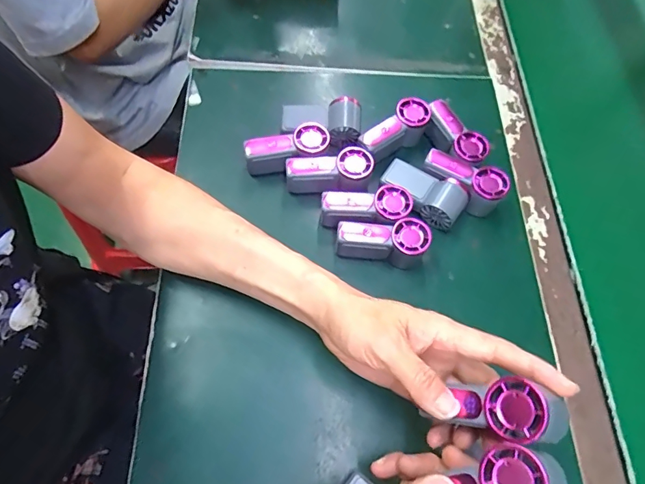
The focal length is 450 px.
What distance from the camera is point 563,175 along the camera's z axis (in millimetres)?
690

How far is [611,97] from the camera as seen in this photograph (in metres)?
0.627

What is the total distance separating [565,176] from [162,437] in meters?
0.655

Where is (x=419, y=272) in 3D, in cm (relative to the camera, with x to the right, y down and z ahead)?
(10.3, 3.3, 47.6)

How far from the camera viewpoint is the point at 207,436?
40.2cm

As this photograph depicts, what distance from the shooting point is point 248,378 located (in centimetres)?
42.6

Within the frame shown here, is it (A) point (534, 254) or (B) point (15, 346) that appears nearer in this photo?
(B) point (15, 346)

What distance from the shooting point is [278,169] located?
19.76 inches

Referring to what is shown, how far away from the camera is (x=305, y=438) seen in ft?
1.330

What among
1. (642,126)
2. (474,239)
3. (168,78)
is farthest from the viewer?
(168,78)

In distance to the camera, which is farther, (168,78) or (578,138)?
(168,78)

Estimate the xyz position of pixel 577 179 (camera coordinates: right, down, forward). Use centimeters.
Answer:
(38.6, -9.5, 67.5)

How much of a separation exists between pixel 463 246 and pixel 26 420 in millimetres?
465

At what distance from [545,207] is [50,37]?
59.6 cm

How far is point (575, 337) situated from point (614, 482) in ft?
0.434

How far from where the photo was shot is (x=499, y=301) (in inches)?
18.01

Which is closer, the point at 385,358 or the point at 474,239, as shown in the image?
the point at 385,358

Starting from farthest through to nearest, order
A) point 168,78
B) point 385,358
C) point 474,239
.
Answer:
point 168,78 → point 474,239 → point 385,358

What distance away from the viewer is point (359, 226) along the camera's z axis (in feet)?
1.492

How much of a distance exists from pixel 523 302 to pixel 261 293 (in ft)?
0.883

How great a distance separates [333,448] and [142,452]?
6.59 inches

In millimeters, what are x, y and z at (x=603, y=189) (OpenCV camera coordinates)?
(403, -75, 641)

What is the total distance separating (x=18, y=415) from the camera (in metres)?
0.412
